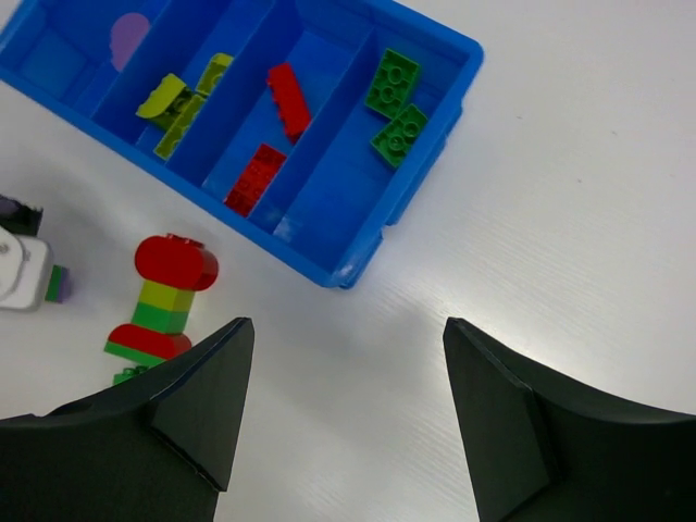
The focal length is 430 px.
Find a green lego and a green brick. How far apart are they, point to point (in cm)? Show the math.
Green lego: pixel (397, 75), depth: about 34.4 cm
Green brick: pixel (163, 321), depth: about 34.8 cm
Difference in the image plane: about 27.6 cm
Depth difference = 34.8 - 34.4 = 0.4 cm
Total distance = sqrt(difference in the image plane^2 + depth difference^2) = sqrt(27.6^2 + 0.4^2) = 27.6 cm
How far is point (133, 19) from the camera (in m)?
0.38
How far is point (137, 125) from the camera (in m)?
0.39
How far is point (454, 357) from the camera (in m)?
0.14
